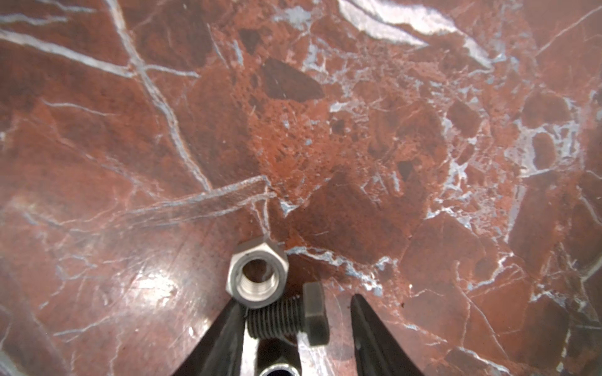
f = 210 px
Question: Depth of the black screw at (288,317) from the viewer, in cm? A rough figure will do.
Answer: 9 cm.

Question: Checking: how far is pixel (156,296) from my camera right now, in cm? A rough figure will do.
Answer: 9 cm.

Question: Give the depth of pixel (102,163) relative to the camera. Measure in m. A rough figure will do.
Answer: 0.08 m.

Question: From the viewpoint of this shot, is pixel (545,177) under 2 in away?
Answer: No.

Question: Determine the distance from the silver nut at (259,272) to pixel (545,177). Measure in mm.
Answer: 165 mm.

